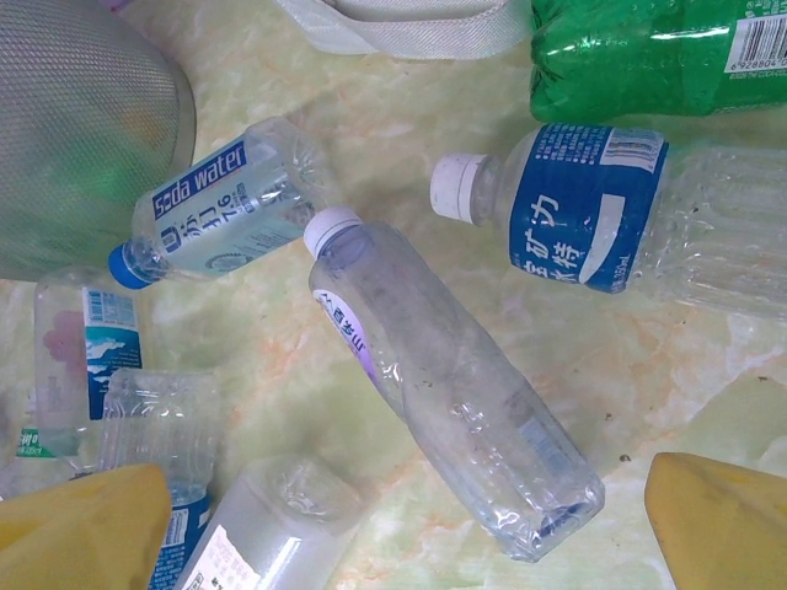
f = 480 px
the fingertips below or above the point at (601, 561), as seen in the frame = Above.
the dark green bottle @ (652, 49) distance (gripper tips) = 17.3 centimeters.
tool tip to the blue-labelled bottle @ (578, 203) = 12.1 centimeters.
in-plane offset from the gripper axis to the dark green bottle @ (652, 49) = Right: 9.0 centimeters, up: 8.1 centimeters.
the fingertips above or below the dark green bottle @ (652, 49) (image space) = Below.
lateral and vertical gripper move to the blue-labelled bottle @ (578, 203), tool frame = Right: 6.3 centimeters, up: 3.1 centimeters.
